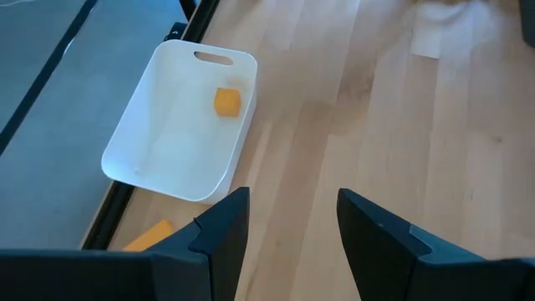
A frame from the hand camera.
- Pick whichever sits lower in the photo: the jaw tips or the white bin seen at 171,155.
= The jaw tips.
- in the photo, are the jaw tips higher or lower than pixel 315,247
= Higher.
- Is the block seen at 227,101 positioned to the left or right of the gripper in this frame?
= left
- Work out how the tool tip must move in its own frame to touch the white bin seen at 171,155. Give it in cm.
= left 15.5; down 8.2; forward 27.4
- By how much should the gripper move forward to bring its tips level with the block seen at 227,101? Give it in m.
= 0.296
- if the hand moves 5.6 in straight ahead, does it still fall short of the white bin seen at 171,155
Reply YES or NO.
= YES.
